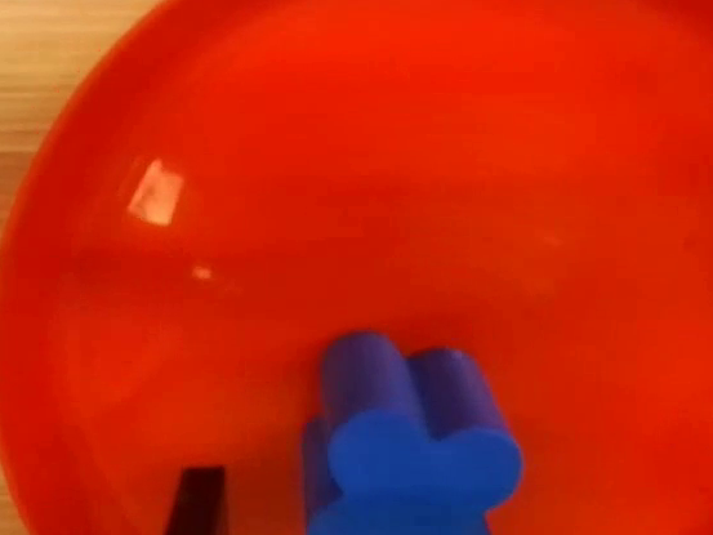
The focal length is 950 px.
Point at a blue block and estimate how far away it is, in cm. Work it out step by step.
Position in the image: (411, 462)
Edge pixels: (303, 443), (516, 489)
Size in the image = √((516 − 303)² + (489 − 443)²) = 218 px
True size ≈ 4.9 cm
Depth = focal length × true size ÷ size in the image = 950 × 4.9 ÷ 218 = 21.4 cm
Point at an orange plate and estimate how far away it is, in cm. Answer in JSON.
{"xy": [481, 187], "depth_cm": 21.0}
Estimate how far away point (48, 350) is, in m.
0.208
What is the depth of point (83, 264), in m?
0.206
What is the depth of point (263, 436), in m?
0.228
